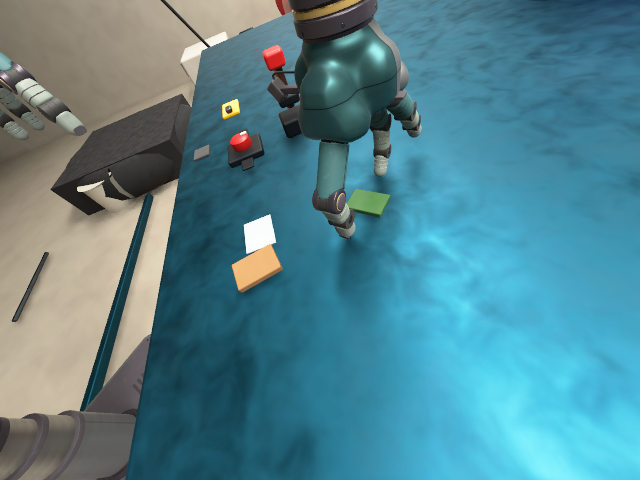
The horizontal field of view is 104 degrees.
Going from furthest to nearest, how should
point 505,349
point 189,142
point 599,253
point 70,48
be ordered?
1. point 70,48
2. point 189,142
3. point 599,253
4. point 505,349

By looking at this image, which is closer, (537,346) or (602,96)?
(537,346)

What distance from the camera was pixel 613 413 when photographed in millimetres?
228

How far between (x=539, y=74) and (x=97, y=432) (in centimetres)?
151.2

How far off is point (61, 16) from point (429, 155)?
5948 mm

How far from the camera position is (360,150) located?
1.851ft

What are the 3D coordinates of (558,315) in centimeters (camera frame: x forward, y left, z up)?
(28.3, -27.2, -8.6)

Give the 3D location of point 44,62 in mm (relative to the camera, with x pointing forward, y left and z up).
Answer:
(3913, 4351, 2803)

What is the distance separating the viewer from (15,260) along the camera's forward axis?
93.98 inches

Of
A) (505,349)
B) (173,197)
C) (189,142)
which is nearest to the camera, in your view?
(505,349)

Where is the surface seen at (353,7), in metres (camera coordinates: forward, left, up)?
(0.218, -0.030, 0.205)

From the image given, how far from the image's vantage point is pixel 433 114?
572 millimetres

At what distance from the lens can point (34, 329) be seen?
5.728ft

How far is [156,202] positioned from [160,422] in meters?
2.482

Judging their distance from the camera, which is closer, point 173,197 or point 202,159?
point 202,159

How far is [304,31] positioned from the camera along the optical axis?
238mm

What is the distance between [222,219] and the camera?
548mm

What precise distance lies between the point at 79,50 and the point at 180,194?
5542 mm

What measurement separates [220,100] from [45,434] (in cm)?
117.4

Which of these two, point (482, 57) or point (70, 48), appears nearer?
point (482, 57)

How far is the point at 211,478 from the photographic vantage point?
0.911 ft

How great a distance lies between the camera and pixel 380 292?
0.354m

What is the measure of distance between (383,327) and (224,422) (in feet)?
0.759
